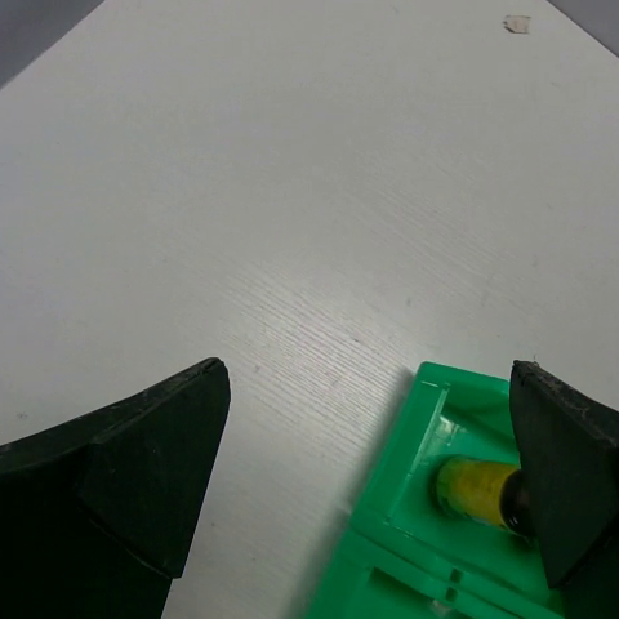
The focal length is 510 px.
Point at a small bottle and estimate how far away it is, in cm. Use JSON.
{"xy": [481, 490], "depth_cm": 29.5}
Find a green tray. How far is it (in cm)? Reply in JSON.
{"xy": [408, 561], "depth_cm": 28.7}
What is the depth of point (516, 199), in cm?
44.1
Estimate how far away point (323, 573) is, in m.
0.34
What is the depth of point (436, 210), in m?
0.42
